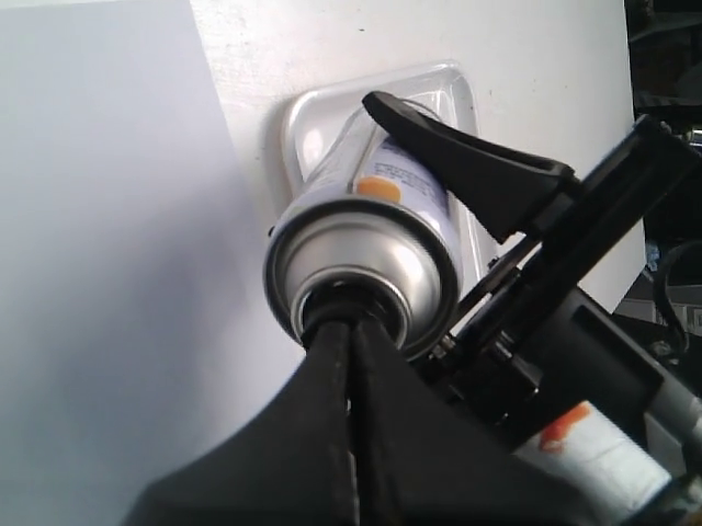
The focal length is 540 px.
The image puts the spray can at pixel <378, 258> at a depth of 0.136 m.
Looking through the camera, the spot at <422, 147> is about 0.183 m away.
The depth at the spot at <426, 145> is 0.183 m.
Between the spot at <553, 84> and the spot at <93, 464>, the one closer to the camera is the spot at <93, 464>.
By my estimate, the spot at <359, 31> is 0.332 m from the camera.
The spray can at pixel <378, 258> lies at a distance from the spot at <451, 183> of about 0.060 m.
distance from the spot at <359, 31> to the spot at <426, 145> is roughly 0.178 m
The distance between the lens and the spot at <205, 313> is 0.253 m.
